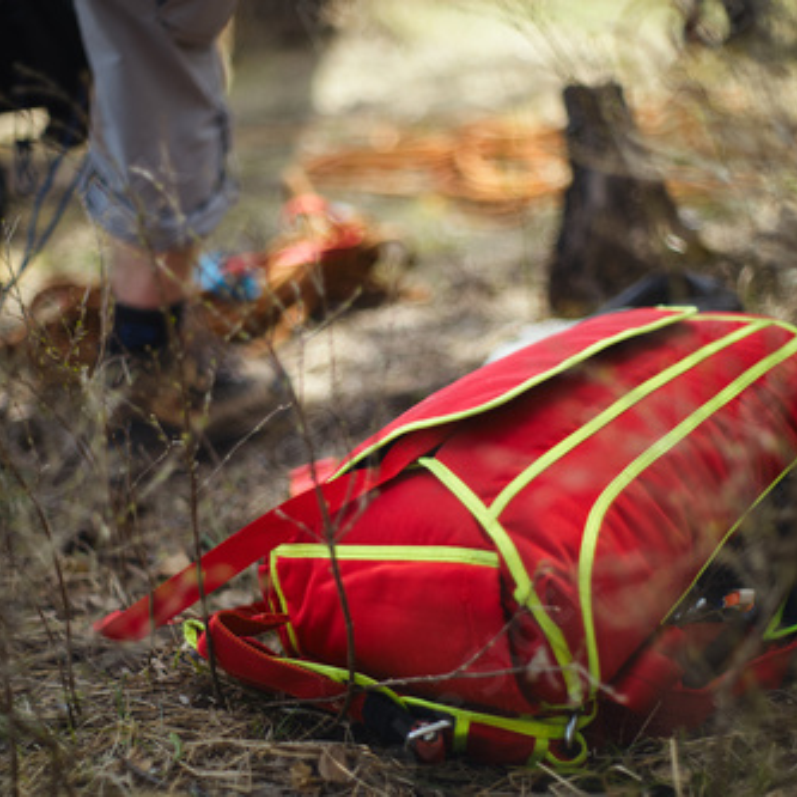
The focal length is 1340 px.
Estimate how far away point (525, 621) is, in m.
0.920
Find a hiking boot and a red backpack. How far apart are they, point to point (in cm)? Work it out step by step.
Hiking boot: at (190, 393), depth: about 145.6 cm
Red backpack: at (578, 544), depth: about 92.9 cm
Difference in the image plane: about 36.2 cm
Depth difference = 145.6 - 92.9 = 52.7 cm
Distance = sqrt(difference in the image plane^2 + depth difference^2) = sqrt(36.2^2 + 52.7^2) = 63.9 cm
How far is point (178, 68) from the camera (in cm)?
133.1
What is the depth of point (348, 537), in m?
0.982
